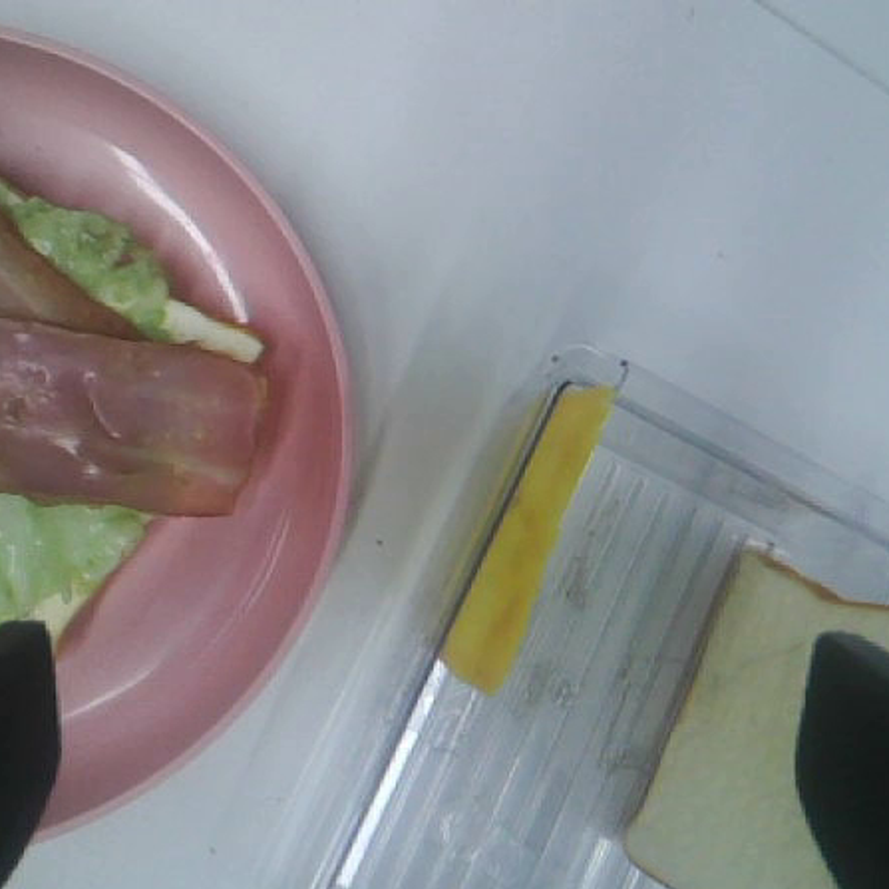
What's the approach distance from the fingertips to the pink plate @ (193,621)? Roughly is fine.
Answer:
6 in
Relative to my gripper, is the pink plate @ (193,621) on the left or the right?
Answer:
left
